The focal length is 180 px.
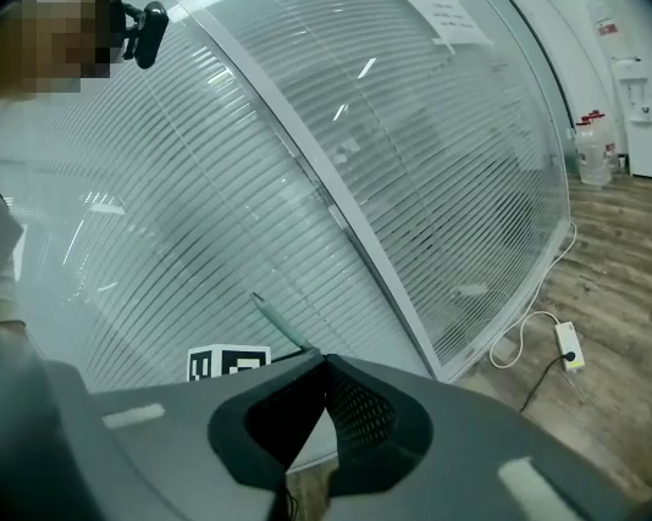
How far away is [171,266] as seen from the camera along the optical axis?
31.6 cm

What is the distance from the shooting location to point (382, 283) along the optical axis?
0.412 m

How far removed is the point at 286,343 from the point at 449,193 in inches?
21.84

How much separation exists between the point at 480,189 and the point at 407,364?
596mm

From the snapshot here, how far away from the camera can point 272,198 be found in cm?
33.5

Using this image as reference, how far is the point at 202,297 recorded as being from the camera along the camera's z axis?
34.6 cm

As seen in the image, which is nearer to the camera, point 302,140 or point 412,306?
point 302,140

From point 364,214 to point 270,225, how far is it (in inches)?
7.51

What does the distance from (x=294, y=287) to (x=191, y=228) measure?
0.244 metres

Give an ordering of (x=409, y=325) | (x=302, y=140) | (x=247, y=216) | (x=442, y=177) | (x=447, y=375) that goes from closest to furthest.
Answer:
(x=302, y=140) < (x=247, y=216) < (x=442, y=177) < (x=409, y=325) < (x=447, y=375)

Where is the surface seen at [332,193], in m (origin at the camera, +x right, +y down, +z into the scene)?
(0.012, -0.121, 0.320)

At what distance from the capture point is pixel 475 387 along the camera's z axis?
0.516 m

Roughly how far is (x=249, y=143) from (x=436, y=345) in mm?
775

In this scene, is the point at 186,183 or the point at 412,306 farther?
the point at 412,306

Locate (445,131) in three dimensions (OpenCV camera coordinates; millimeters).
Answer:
(292, -321, 352)

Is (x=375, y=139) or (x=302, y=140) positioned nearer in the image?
(x=302, y=140)

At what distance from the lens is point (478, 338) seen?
607mm

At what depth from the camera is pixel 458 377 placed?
59.4cm

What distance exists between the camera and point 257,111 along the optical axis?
0.283m

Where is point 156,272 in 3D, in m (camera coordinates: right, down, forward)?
(-0.360, 0.024, 0.310)

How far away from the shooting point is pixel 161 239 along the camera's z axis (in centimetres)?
29.9

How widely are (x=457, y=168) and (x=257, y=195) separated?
1.588 feet

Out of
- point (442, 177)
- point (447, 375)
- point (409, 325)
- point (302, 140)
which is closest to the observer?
point (302, 140)
